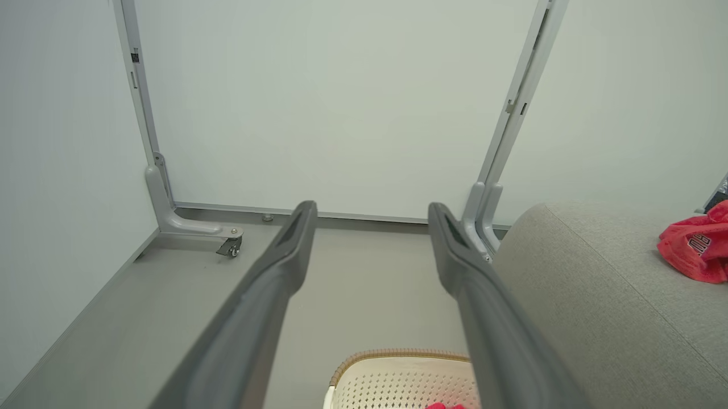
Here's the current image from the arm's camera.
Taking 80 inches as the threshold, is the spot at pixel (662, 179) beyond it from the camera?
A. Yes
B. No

B. No

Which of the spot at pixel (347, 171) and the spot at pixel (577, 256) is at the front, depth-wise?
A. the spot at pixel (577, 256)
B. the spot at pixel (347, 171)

A. the spot at pixel (577, 256)

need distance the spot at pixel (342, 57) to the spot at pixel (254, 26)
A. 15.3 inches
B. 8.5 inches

B. 8.5 inches

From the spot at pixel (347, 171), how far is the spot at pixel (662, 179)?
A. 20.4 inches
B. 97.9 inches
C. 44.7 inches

C. 44.7 inches

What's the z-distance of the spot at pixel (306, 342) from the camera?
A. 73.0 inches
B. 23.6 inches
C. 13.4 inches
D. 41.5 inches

B. 23.6 inches

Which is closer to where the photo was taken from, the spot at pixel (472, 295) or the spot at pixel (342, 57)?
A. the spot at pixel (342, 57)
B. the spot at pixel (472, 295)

B. the spot at pixel (472, 295)

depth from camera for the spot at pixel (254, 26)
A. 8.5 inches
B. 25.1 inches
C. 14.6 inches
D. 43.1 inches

B. 25.1 inches

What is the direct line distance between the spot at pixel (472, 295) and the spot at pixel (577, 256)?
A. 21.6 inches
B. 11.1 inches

A. 21.6 inches

